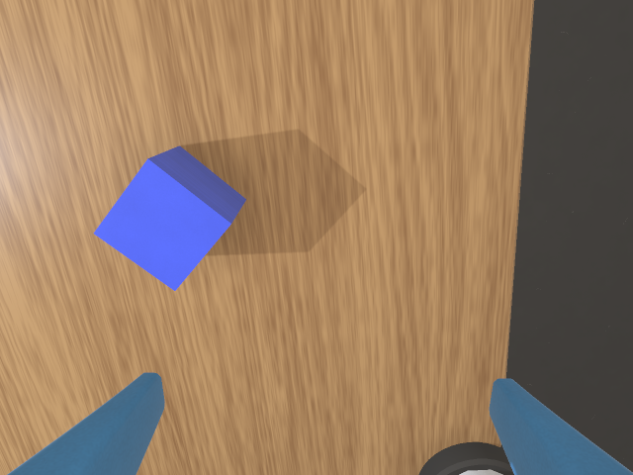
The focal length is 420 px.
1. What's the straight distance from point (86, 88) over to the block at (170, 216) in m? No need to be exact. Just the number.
0.11
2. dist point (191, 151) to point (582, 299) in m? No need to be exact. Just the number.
1.22
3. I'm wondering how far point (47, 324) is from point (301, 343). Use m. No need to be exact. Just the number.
0.19
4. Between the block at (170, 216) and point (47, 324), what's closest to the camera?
block at (170, 216)
